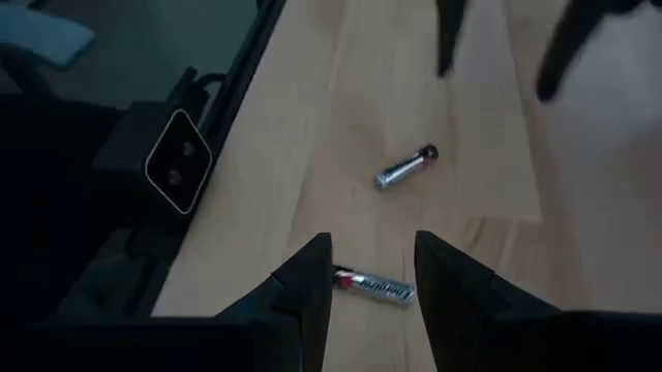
Q: What does the arm have to do, in the gripper's frame, to bring its fingertips to the silver battery seen at (426, 155)?
(A) right: 4.5 centimeters, up: 0.2 centimeters and forward: 10.1 centimeters
(B) left: 4.5 centimeters, up: 0.2 centimeters and forward: 10.1 centimeters
A: A
